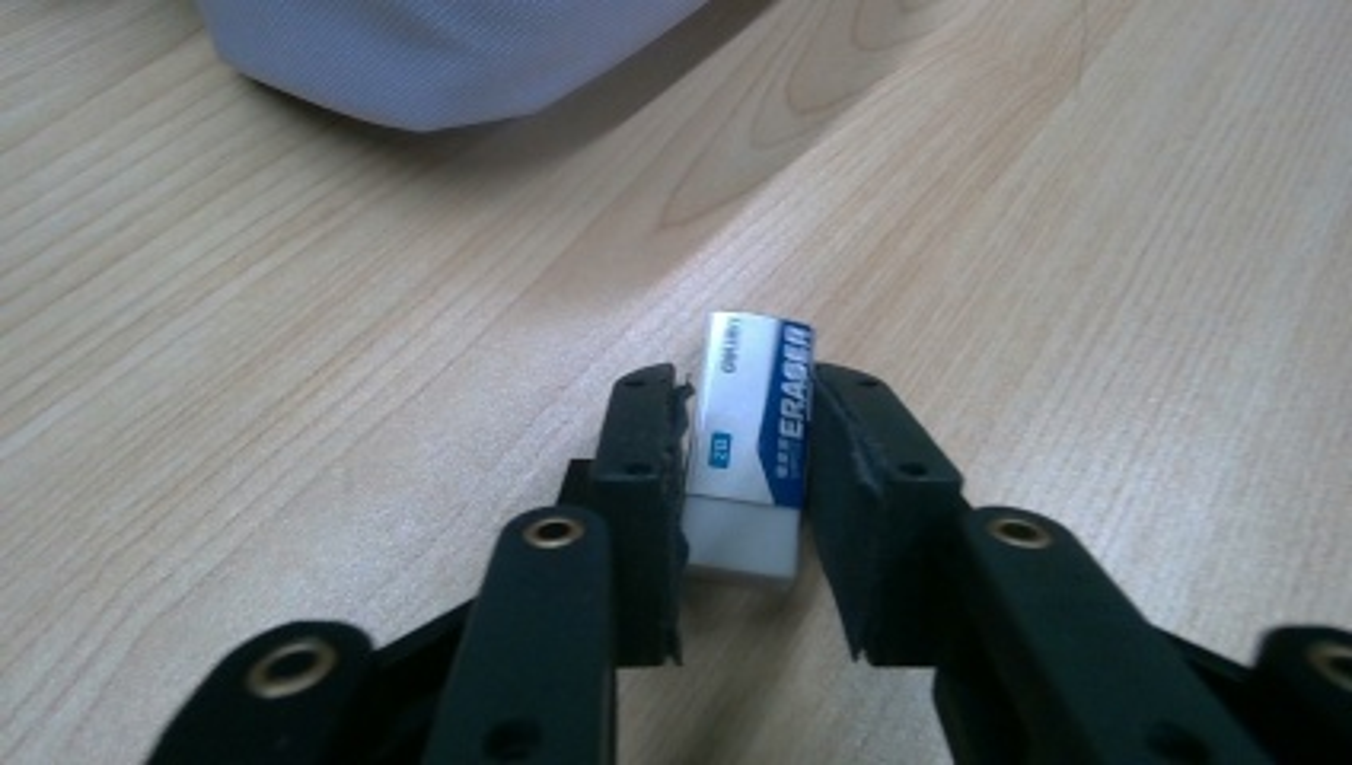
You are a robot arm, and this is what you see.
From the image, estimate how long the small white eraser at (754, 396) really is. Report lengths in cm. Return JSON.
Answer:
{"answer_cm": 3.6}
